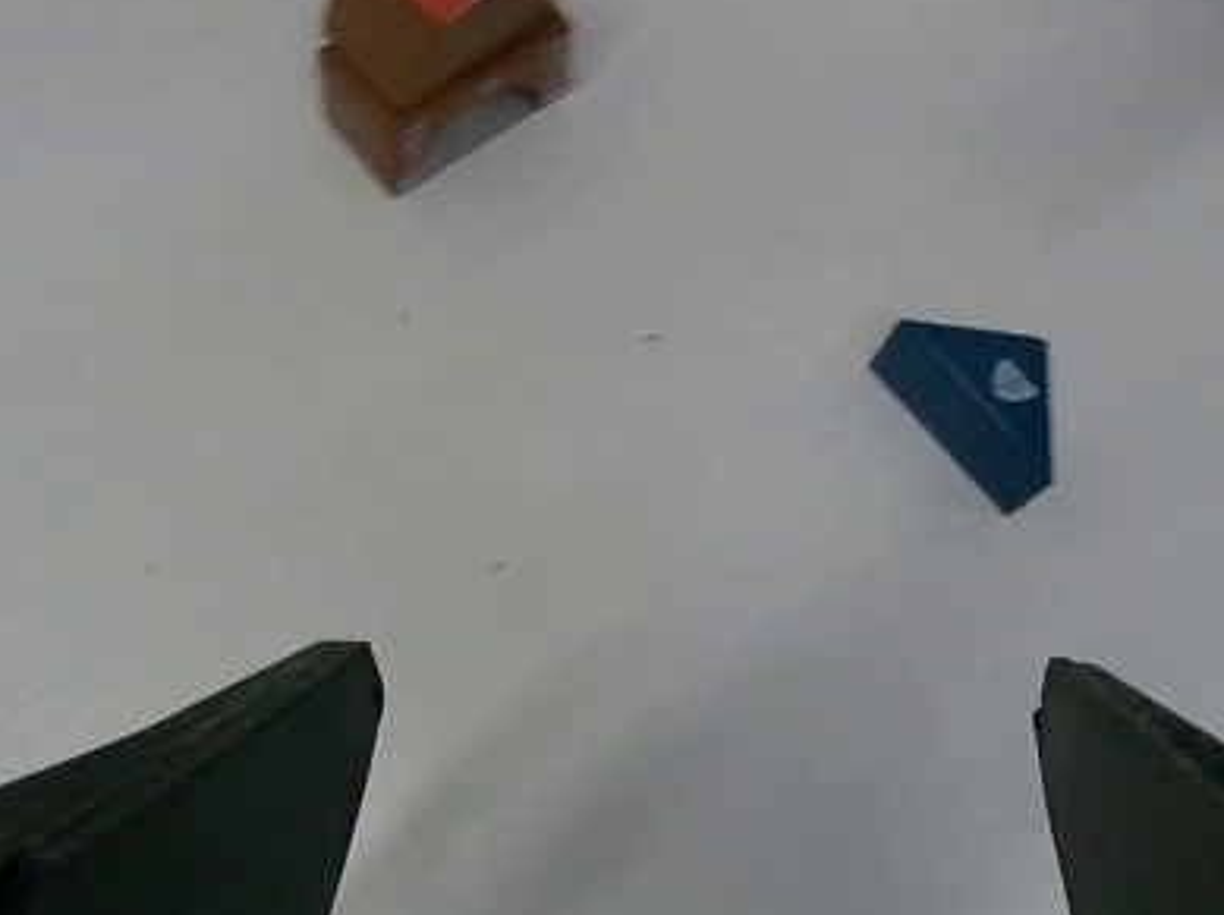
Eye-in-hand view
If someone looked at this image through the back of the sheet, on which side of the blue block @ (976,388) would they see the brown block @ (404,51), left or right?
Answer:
Right.
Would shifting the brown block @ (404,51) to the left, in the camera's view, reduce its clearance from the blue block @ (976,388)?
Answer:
No.
